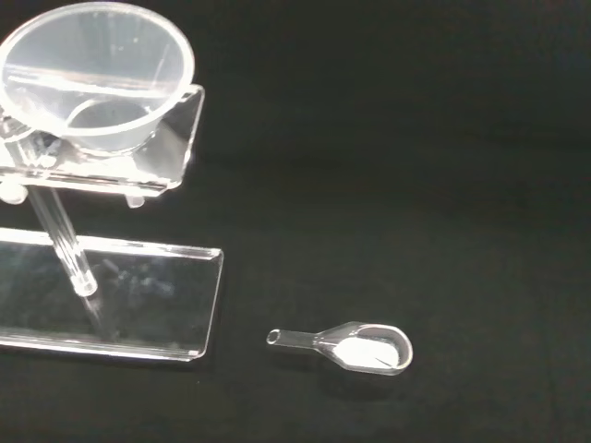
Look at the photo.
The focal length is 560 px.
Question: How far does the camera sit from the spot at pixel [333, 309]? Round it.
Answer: About 45 centimetres

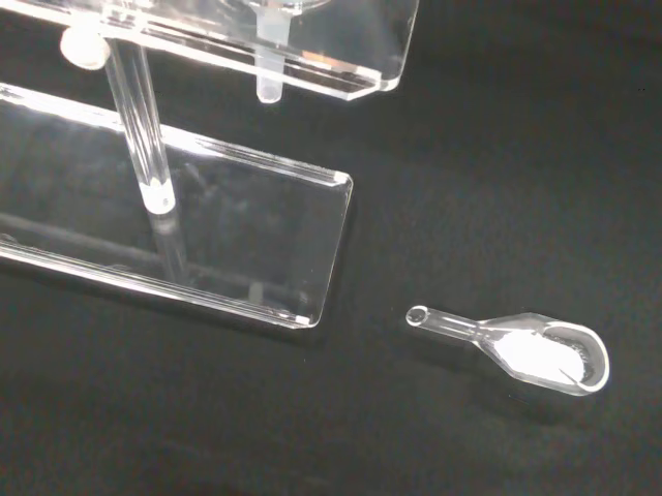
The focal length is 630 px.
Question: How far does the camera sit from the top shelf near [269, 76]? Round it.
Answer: About 18 centimetres

